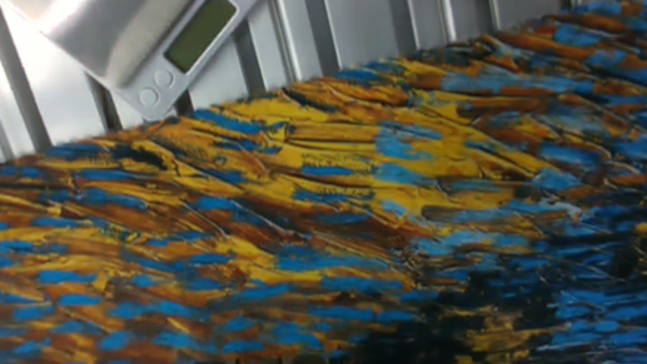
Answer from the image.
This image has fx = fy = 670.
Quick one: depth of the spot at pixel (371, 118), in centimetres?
35.0
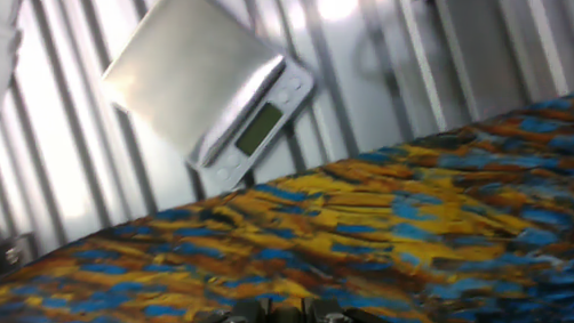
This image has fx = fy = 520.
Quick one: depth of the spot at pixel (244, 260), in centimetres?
37.9
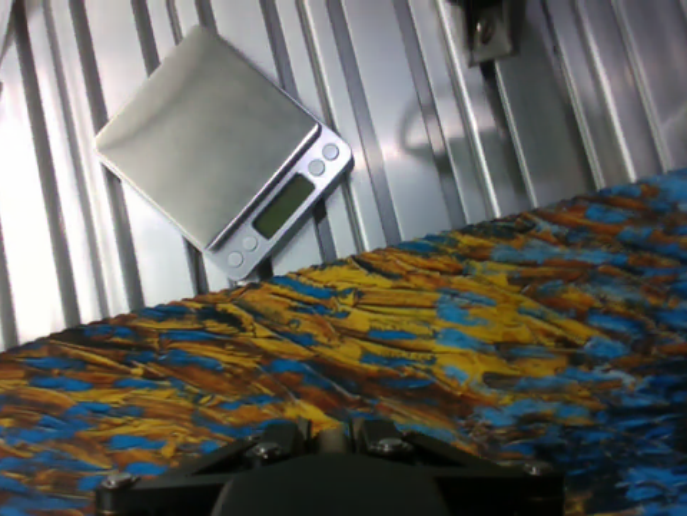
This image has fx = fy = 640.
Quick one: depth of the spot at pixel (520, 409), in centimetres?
36.4
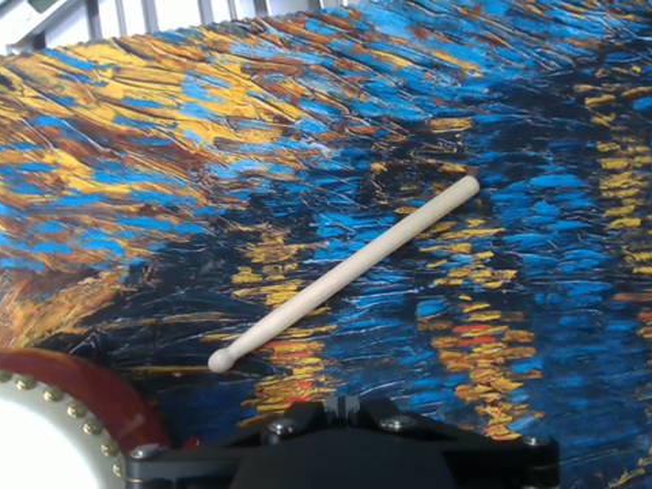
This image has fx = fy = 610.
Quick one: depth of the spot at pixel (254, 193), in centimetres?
43.3
